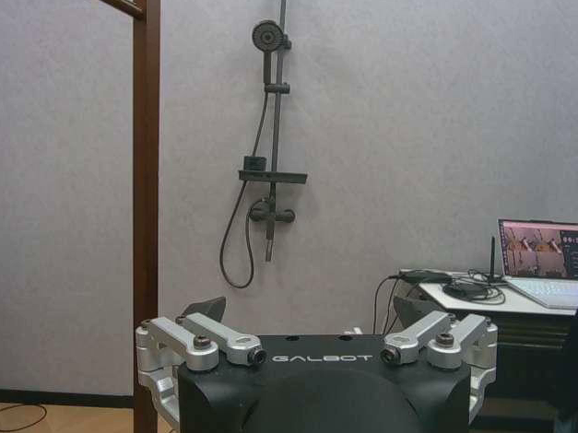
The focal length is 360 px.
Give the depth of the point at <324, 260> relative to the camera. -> 163cm or so.
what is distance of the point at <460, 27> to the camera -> Somewhere near 153cm.
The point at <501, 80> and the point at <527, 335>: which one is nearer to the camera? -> The point at <527, 335> is in front.
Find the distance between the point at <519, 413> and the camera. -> The depth is 167cm.
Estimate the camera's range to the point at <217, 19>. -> Its depth is about 155cm.
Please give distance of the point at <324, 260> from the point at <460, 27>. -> About 116cm.
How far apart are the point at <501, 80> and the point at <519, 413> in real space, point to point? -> Around 152cm, point to point.
